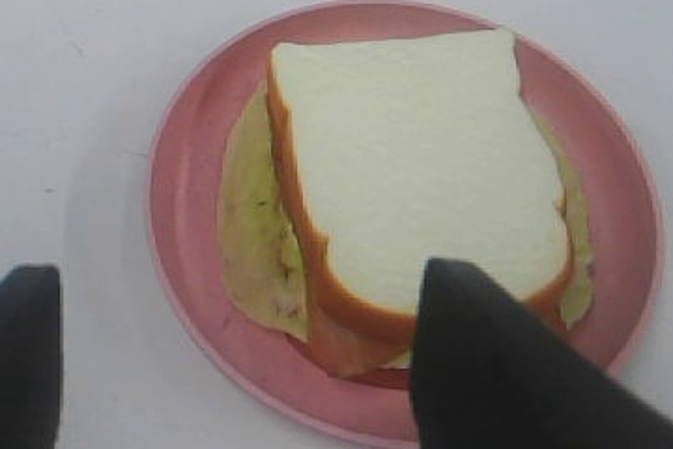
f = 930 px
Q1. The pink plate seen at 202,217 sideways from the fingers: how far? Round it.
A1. left by 1cm

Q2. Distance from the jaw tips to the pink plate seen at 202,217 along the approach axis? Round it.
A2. 25cm

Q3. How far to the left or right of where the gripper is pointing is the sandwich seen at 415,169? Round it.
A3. right by 7cm

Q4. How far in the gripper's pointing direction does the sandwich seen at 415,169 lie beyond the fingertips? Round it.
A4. 22cm

